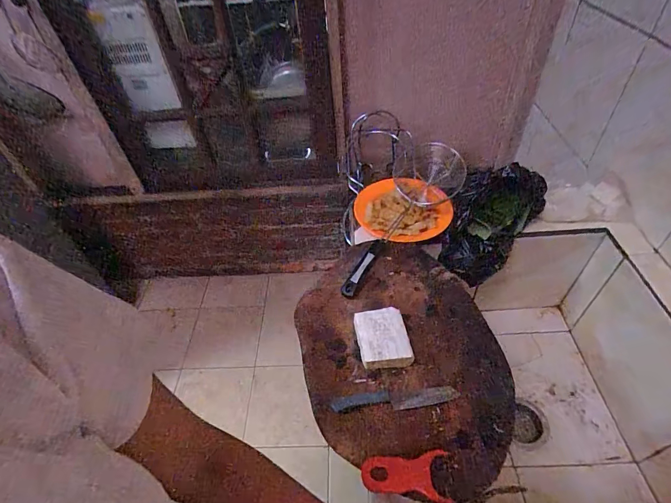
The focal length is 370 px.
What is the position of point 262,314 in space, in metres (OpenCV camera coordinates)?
(-0.323, 0.278, 1.636)

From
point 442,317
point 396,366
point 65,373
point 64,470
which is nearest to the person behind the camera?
point 64,470

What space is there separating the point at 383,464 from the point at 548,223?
59.7 cm

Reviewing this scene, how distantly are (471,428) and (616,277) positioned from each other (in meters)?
0.523

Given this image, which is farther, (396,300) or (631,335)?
(631,335)

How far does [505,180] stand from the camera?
30.02 inches

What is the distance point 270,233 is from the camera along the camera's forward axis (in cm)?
166.2

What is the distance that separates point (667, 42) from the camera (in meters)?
0.694

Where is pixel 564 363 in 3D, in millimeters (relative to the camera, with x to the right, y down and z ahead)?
(541, 264, 873)

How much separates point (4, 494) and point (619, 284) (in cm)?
95.7

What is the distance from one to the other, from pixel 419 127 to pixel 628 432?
95.5 centimetres

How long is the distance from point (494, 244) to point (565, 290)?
31.1 centimetres

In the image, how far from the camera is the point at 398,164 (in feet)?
4.208

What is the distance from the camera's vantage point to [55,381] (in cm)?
18.8

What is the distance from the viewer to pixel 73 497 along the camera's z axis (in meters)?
0.167

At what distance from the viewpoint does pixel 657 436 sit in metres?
0.671

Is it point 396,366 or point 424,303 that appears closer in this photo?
point 396,366

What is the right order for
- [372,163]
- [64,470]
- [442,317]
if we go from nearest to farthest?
[64,470]
[442,317]
[372,163]

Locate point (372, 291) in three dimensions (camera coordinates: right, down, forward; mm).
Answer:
(67, 73, 672)

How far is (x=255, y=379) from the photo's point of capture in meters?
1.467

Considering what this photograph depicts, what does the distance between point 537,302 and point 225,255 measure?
4.257 ft

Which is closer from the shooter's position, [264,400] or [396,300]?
[396,300]

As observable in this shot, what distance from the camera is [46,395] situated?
0.182m
